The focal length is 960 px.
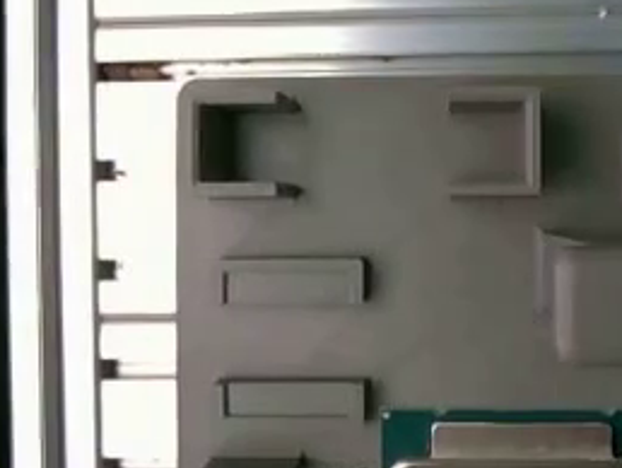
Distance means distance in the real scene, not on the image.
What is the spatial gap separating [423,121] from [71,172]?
143mm

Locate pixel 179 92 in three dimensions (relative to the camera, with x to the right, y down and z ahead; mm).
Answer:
(-48, -53, 363)

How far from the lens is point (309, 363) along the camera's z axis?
0.379 metres

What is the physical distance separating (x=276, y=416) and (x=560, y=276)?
17.1cm

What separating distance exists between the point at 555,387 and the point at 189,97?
0.580 feet

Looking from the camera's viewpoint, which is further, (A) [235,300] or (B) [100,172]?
(B) [100,172]

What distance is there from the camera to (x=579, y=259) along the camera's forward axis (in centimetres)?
23.0

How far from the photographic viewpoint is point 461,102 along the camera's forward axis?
337 millimetres

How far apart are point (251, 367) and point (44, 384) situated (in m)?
0.086

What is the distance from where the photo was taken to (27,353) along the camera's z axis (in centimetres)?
40.4

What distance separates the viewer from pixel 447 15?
0.375 metres

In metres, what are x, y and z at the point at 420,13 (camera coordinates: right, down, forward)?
(0.044, -0.088, 0.376)

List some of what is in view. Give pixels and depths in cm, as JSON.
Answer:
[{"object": "grey fixture plate", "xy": [459, 215], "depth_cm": 37.0}]

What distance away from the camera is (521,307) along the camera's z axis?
1.206ft

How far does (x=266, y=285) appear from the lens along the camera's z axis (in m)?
0.373

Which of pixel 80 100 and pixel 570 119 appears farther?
pixel 80 100

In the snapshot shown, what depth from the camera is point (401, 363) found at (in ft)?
1.232
